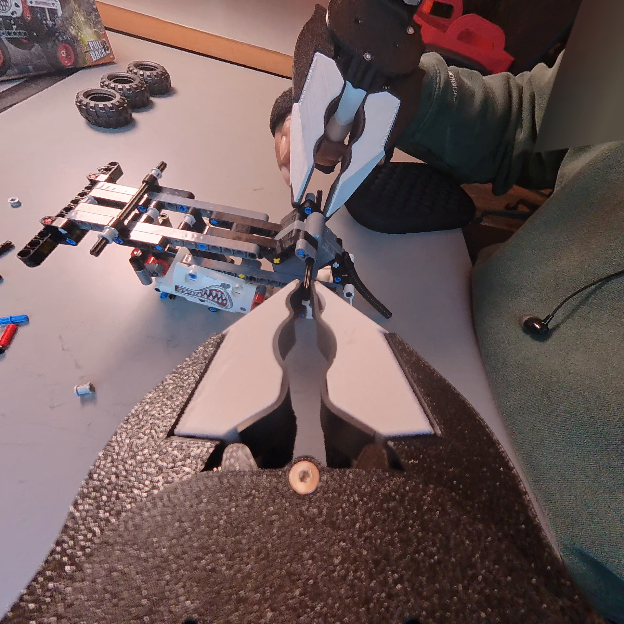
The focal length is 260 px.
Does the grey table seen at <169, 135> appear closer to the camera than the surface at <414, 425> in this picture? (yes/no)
No.
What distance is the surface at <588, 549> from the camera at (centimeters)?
Around 15.3 centimeters.
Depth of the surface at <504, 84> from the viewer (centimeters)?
Around 30.1 centimeters.
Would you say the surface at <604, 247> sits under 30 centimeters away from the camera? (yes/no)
Yes.
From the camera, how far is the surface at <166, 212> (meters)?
Around 0.267 meters.
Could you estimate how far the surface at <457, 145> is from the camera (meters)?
Around 0.319 meters.
